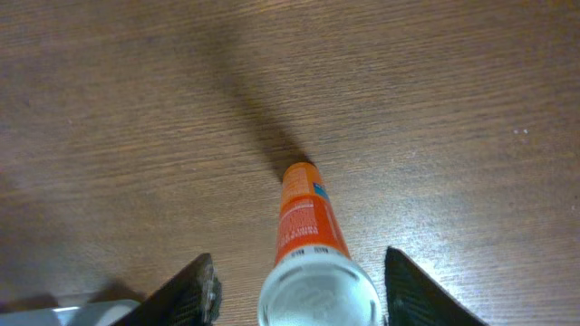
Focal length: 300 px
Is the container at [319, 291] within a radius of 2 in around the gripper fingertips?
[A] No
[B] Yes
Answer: [B]
